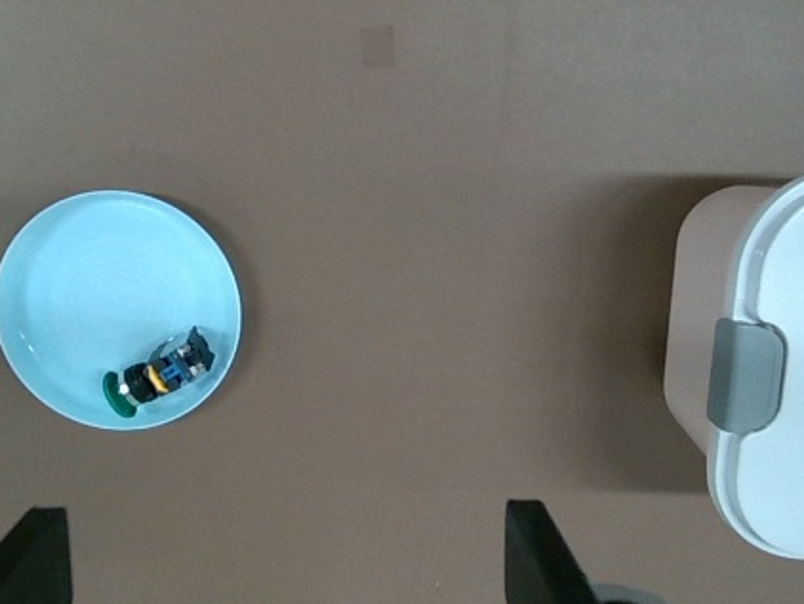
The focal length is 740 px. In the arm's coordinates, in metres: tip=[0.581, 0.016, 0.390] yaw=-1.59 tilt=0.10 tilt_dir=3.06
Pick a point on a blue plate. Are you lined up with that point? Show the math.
Blue plate: pixel (111, 273)
Where the gripper would land: (328, 225)
Error right in the image ≈ -0.162 m
Error up in the image ≈ -0.033 m
Image right, in the arm's axes = (cos(yaw), sin(yaw)) = (cos(-1.59), sin(-1.59)) = (-0.019, -1.000)
Image up, in the arm's axes = (-sin(yaw), cos(yaw)) = (1.000, -0.019)
Move = error right × image right + error up × image up = -0.162 × (-0.019, -1.000) + (-0.033) × (1.000, -0.019) = (-0.030, 0.163) m
New position = tip + move = (0.581, 0.016) + (-0.030, 0.163) = (0.551, 0.179) m
Distance to move = √((-0.030)² + 0.163²) = 0.166 m
Lined up (within 0.02 m)? 0.166 ≥ 0.02, so no
